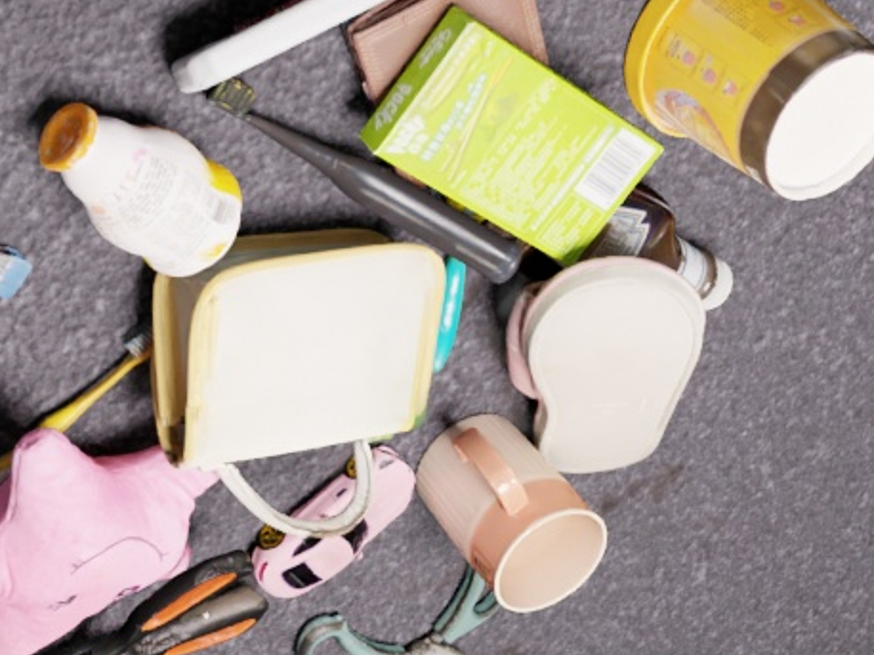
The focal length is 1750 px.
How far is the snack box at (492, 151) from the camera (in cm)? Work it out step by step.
Opposite edges: (400, 72), (613, 215)
Physical size: about 13.7 cm
Size in the image = sqrt((613 - 400)^2 + (215 - 72)^2) = 257 px
Distance from the camera = focal length * physical size / size in the image = 1750 * 13.7 / 257 = 93.3 cm
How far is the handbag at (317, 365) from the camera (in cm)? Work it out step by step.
Opposite edges: (152, 349), (436, 349)
Physical size: about 15.8 cm
Size in the image = 436 - 152 = 284 px
Distance from the camera = focal length * physical size / size in the image = 1750 * 15.8 / 284 = 97.4 cm
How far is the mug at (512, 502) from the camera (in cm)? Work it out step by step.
Opposite edges: (437, 437), (578, 589)
Physical size: about 13.2 cm
Size in the image = sqrt((578 - 437)^2 + (589 - 437)^2) = 207 px
Distance from the camera = focal length * physical size / size in the image = 1750 * 13.2 / 207 = 111.6 cm
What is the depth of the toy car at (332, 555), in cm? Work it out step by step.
Opposite edges: (258, 584), (412, 469)
Physical size: about 12.2 cm
Size in the image = sqrt((412 - 258)^2 + (584 - 469)^2) = 192 px
Distance from the camera = focal length * physical size / size in the image = 1750 * 12.2 / 192 = 111.2 cm
